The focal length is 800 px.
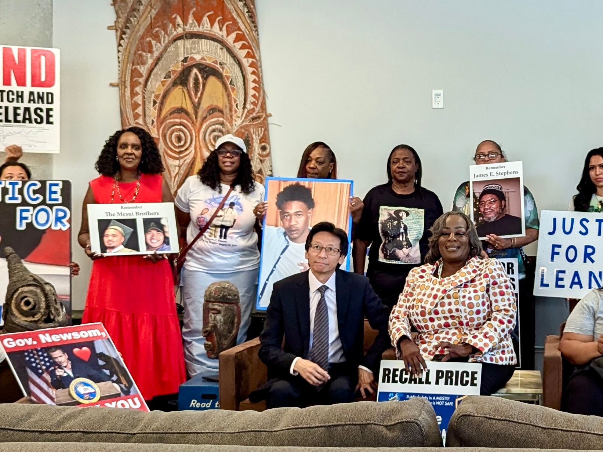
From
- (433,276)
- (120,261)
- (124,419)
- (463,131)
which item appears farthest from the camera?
(463,131)

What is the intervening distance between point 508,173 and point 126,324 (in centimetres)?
228

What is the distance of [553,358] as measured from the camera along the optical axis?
3256 mm

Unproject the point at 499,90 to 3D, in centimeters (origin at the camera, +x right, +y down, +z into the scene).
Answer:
(131, -90, 526)

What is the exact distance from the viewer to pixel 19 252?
12.2 ft

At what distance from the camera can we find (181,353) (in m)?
4.54

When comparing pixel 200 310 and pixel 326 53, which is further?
pixel 326 53

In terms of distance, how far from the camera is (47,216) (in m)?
3.80

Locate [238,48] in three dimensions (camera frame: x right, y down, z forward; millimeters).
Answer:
(-439, -1233, 5591)

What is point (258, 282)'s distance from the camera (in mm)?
4512

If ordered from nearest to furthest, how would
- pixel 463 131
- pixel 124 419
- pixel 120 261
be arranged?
pixel 124 419 < pixel 120 261 < pixel 463 131

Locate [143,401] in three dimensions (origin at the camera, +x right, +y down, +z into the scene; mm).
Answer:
(-570, 635, 2926)

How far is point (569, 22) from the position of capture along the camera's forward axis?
203 inches

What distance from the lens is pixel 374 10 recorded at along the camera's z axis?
5442 millimetres

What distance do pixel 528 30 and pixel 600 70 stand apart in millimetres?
530

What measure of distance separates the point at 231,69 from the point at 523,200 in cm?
226

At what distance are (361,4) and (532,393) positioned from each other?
10.1 ft

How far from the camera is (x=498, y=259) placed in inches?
179

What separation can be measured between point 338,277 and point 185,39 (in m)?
2.75

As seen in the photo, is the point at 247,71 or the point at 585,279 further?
the point at 247,71

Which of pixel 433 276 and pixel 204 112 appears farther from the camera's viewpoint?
pixel 204 112

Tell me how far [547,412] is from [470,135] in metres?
4.04

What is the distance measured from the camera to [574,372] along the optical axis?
3.39 metres
